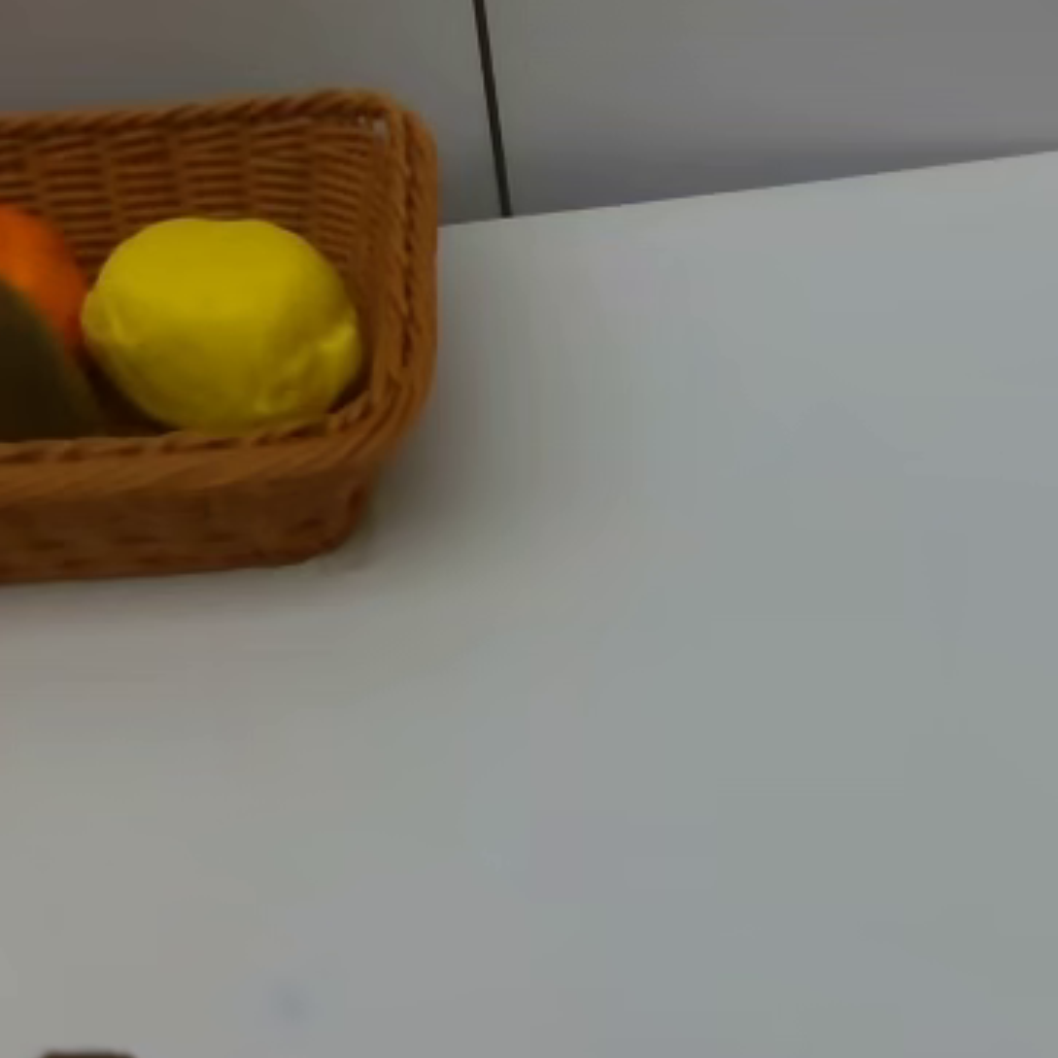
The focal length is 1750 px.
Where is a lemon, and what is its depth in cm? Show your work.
Location: (222, 327)
Endpoints: (83, 324), (357, 324)
Apparent size = 357 − 83 = 274 px
Actual size ≈ 7.9 cm
Distance = focal length × actual size / apparent size = 1750 × 7.9 / 274 = 50.5 cm
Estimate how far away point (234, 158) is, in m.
0.615
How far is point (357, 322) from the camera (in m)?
0.546
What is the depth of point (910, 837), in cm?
46.8
